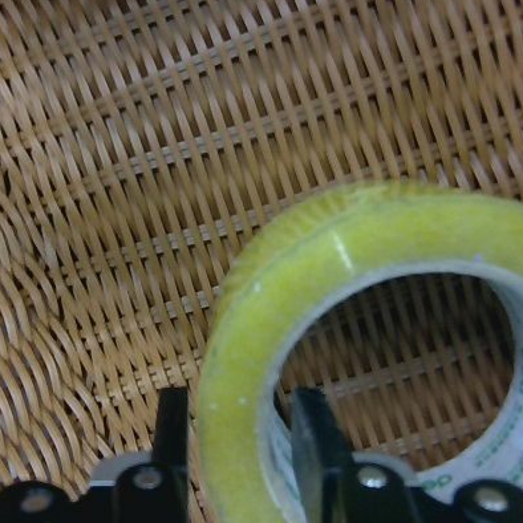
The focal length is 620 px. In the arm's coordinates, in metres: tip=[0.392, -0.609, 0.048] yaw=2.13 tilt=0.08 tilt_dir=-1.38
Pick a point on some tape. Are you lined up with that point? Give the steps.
Tape: at (352, 238)
Where the gripper would land: (239, 427)
Error right in the picture ~ 0.027 m
Error up in the picture ~ 0.051 m
Picture right, in the arm's axes = (cos(yaw), sin(yaw)) = (cos(2.13), sin(2.13)) = (-0.531, 0.848)
Picture up, in the arm's axes = (-sin(yaw), cos(yaw)) = (-0.848, -0.531)
Move = error right * picture right + error up * picture up = 0.027 * (-0.531, 0.848) + 0.051 * (-0.848, -0.531) = (-0.058, -0.004) m
Goal = tip + move = (0.392, -0.609) + (-0.058, -0.004) = (0.334, -0.613) m
Length of the move = sqrt((-0.058)**2 + (-0.004)**2) = 0.058 m
Lined up (within 0.02 m)? 0.058 >= 0.02, so no
